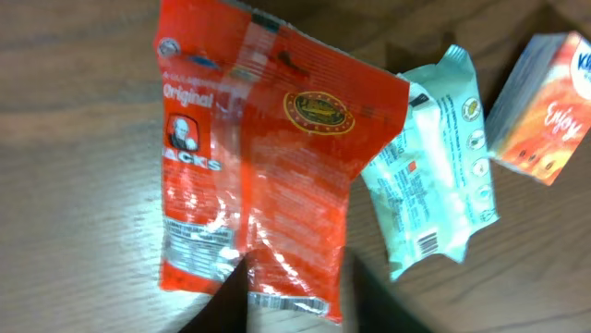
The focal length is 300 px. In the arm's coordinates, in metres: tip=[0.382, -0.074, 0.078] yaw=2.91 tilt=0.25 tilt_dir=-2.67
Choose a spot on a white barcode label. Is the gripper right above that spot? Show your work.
White barcode label: pixel (428, 244)
Where the gripper would land: (265, 185)
Gap right in the picture ~ 0.102 m
Gap up in the picture ~ -0.041 m
Picture right, in the arm's axes = (cos(yaw), sin(yaw)) = (cos(2.91), sin(2.91)) = (-0.973, 0.230)
Picture up, in the arm's axes = (-sin(yaw), cos(yaw)) = (-0.230, -0.973)
Move = gap right * picture right + gap up * picture up = 0.102 * (-0.973, 0.230) + (-0.041) * (-0.230, -0.973) = (-0.090, 0.063) m
New position = tip + move = (0.382, -0.074) + (-0.090, 0.063) = (0.292, -0.011) m
Distance to move = sqrt((-0.090)**2 + 0.063**2) = 0.110 m
Lined up (within 0.02 m)? 0.110 >= 0.02, so no
